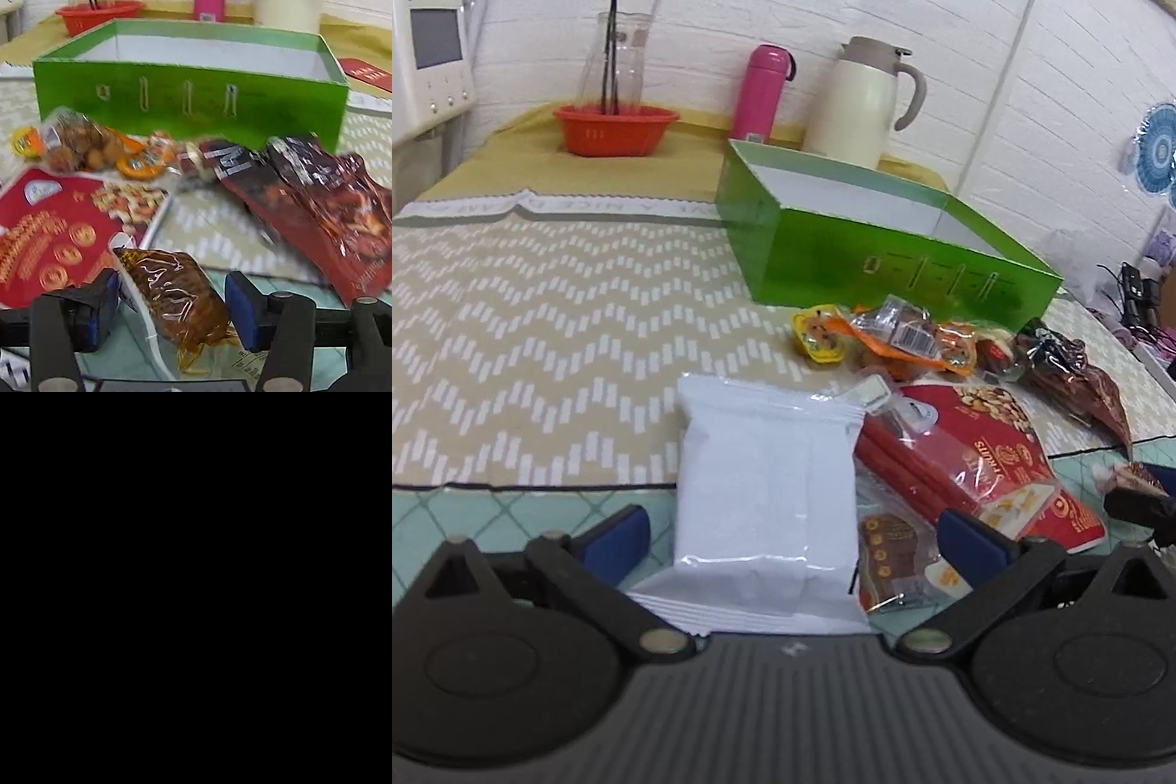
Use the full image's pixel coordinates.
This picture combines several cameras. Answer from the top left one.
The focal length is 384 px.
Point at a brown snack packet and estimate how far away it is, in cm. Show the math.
Position in the image: (176, 301)
Edge pixels: (150, 311), (208, 278)
Size in pixels = √((208 - 150)² + (311 - 278)²) = 67 px
Actual size ≈ 2.4 cm
Depth = focal length · actual size / size in pixels = 384 · 2.4 / 67 = 13.8 cm
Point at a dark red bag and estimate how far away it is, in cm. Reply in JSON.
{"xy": [335, 208], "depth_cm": 22.0}
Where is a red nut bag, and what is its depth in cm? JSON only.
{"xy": [59, 239], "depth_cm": 20.6}
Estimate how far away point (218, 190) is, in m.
0.271
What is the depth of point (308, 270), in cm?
20.5
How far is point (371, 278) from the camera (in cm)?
19.0
